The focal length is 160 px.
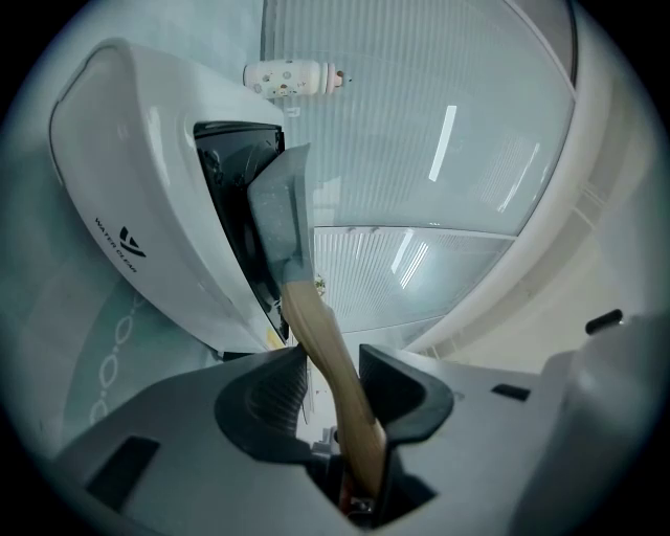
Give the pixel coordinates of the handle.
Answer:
[315, 326]

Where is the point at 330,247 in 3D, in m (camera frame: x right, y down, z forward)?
(-0.018, -0.090, 0.666)

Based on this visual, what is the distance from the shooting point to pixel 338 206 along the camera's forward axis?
0.541 m

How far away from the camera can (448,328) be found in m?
2.072

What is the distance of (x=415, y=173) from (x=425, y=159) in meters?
0.062

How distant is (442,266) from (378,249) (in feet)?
1.715

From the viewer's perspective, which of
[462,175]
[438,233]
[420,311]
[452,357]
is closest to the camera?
[462,175]

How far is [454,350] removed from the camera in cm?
238.2

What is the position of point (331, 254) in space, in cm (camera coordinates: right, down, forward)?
(-1.4, -6.1, 69.8)

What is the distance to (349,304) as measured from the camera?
1.036 m

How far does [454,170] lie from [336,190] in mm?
472

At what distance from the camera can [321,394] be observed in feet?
8.060

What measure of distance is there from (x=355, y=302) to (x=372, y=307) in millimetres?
178

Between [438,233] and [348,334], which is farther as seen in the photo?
[348,334]

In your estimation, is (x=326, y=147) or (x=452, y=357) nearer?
(x=326, y=147)

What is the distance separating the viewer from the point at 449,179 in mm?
490

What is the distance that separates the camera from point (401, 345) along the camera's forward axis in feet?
7.626

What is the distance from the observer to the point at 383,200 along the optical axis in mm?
540
